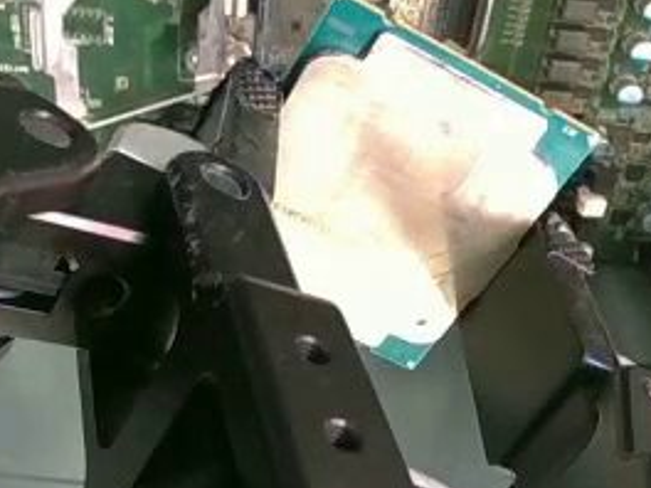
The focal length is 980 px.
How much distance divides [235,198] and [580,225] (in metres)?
0.241

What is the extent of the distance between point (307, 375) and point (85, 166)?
0.120 feet

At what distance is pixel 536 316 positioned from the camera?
13.6 cm

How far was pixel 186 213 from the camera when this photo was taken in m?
0.106

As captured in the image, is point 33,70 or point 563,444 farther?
point 33,70

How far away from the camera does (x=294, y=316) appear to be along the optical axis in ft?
0.298

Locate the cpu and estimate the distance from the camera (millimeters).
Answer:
[405,188], 140 millimeters

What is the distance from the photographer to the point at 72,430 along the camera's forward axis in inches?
10.39

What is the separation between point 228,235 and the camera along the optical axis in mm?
104

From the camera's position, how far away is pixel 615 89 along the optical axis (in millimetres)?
316

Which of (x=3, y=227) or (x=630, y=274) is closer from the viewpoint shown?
(x=3, y=227)

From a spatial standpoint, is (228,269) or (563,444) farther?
(563,444)

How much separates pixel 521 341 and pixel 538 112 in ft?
0.107

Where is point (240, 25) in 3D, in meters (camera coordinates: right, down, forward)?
(-0.026, -0.068, 0.304)

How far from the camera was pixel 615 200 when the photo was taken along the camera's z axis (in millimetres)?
345

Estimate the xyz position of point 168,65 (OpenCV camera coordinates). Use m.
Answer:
(-0.051, -0.058, 0.319)

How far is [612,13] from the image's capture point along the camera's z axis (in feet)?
1.002
